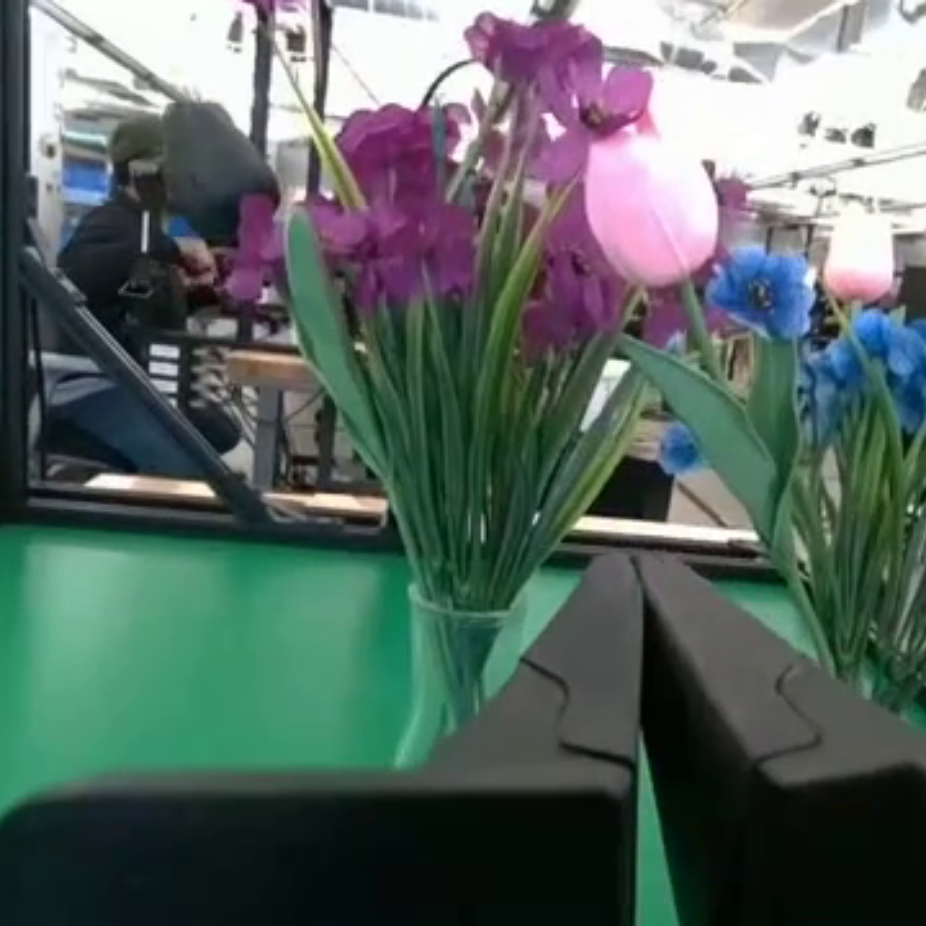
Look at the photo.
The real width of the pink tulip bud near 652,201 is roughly 35 mm.
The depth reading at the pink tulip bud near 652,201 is 222 mm.
